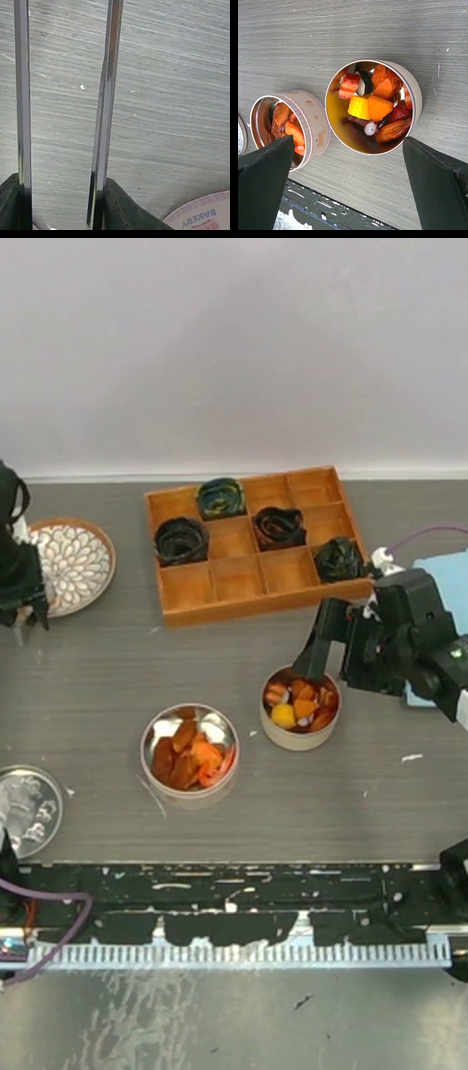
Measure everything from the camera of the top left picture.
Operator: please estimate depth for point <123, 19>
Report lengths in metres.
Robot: Roughly 0.218 m from the viewpoint.
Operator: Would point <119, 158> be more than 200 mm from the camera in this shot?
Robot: Yes
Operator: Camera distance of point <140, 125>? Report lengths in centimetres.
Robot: Roughly 27.8 cm from the viewpoint.
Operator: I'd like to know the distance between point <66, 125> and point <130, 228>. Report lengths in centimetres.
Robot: I get 18.5 cm.
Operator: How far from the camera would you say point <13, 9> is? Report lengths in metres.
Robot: That's 0.201 m.
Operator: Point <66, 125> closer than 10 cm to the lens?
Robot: No
